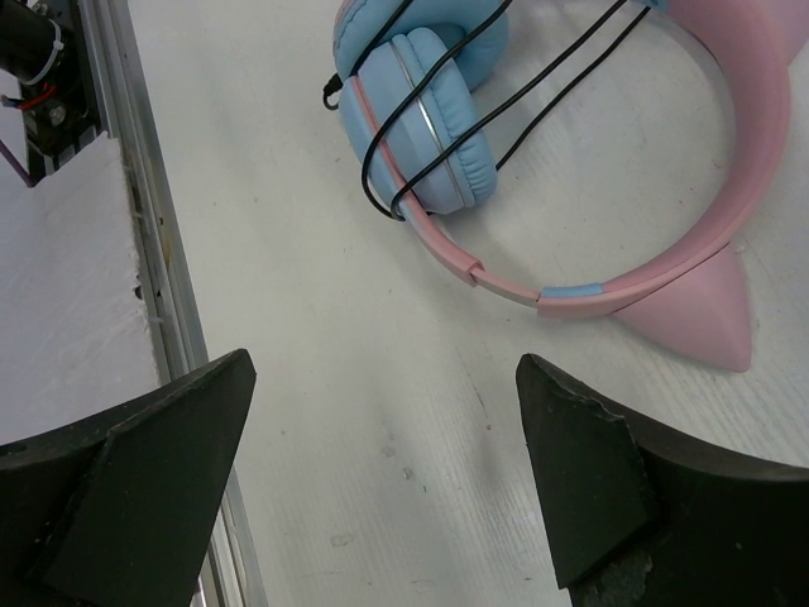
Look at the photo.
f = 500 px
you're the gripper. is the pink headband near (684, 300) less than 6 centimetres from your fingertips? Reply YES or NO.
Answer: NO.
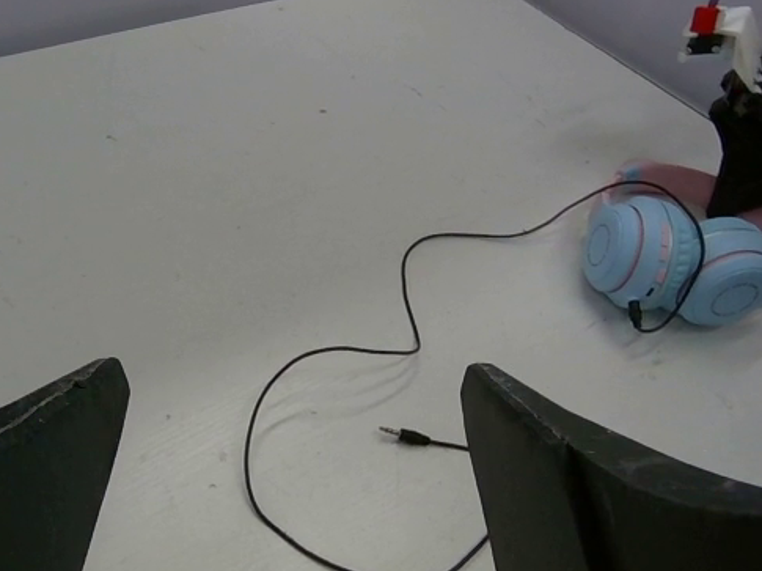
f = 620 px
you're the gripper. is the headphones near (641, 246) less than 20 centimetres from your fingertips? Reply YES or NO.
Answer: NO.
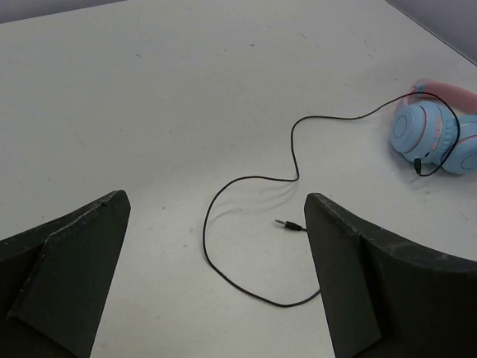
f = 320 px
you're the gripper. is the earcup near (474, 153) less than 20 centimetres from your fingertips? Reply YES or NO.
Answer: NO.
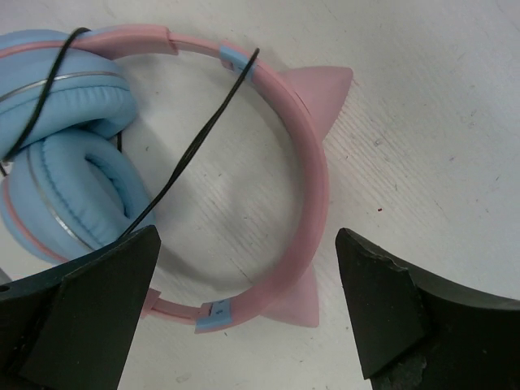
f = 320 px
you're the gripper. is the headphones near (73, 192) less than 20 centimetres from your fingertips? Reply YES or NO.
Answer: YES.
